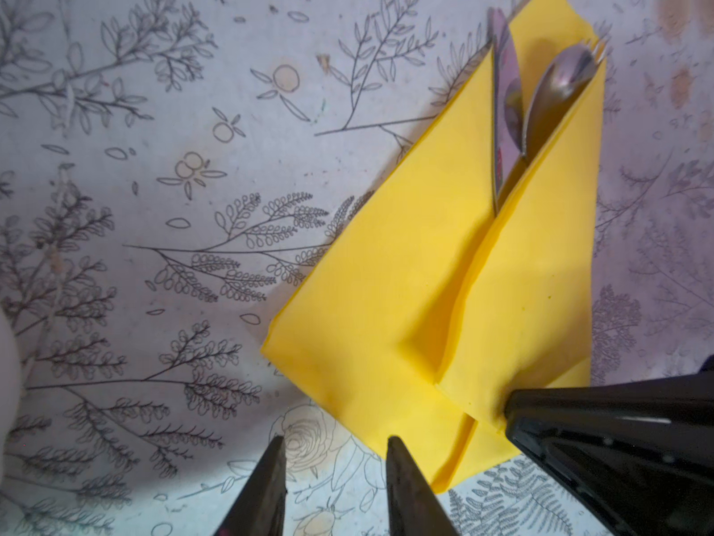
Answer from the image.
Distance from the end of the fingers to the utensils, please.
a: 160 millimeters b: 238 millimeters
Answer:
a
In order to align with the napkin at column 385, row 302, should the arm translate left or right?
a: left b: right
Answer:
b
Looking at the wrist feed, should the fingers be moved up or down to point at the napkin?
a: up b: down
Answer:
a
